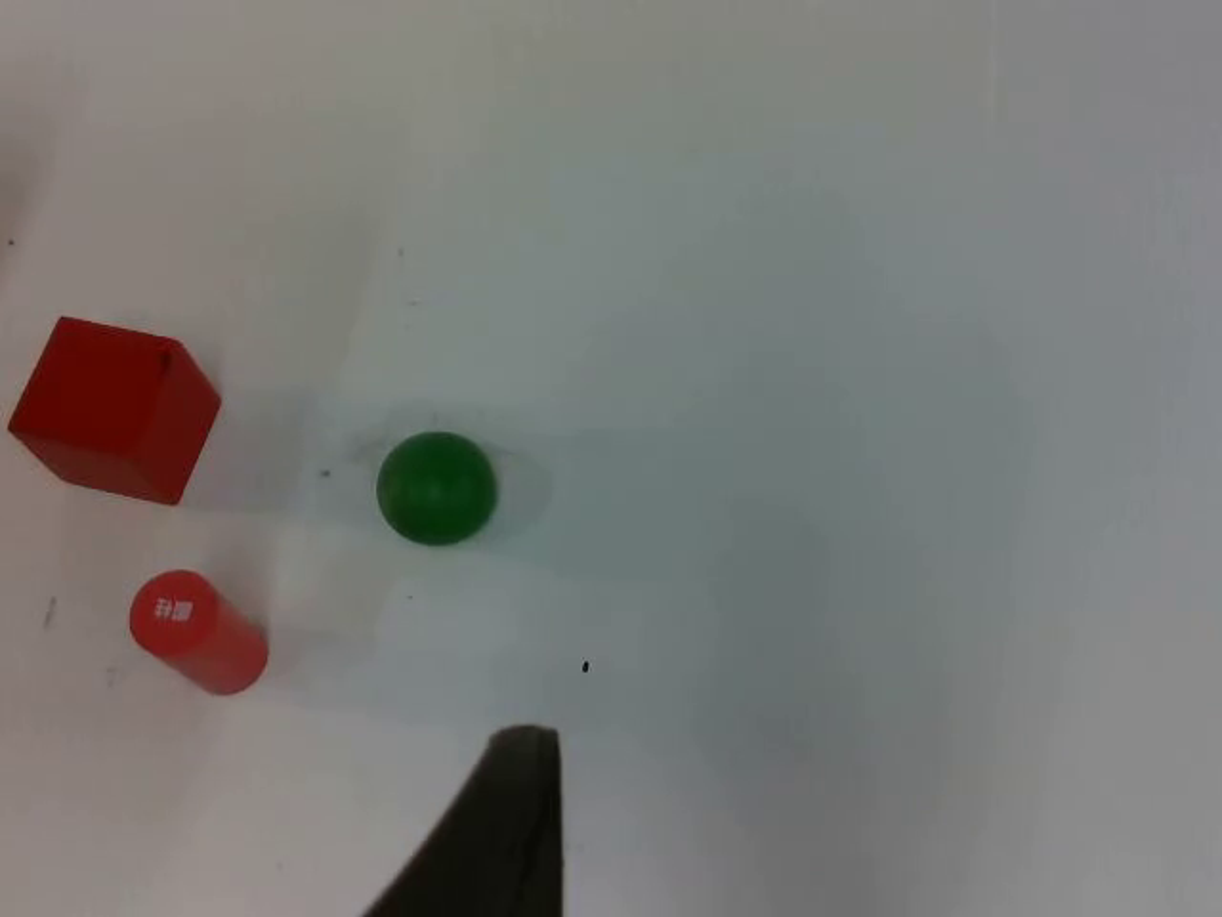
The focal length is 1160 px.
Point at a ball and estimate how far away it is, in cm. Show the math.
Location: (440, 488)
Opposite edges: (377, 489), (497, 489)
Apparent size = 497 - 377 = 120 px
Real size ~ 4.4 cm
Depth = focal length * real size / apparent size = 1160 * 4.4 / 120 = 42.5 cm
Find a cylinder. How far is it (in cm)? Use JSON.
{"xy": [197, 631], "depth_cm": 37.7}
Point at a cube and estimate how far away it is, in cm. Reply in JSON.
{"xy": [117, 407], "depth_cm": 42.2}
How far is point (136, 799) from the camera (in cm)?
41.4
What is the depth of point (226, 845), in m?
0.407
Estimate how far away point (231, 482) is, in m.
0.464
